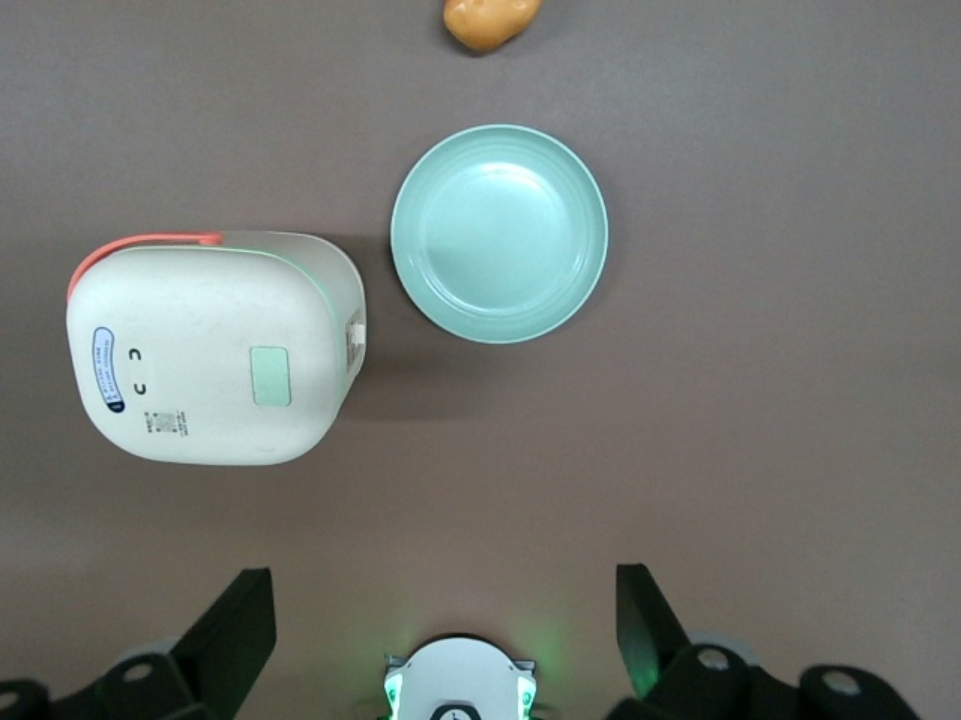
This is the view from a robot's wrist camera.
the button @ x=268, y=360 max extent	43mm
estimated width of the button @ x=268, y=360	25mm
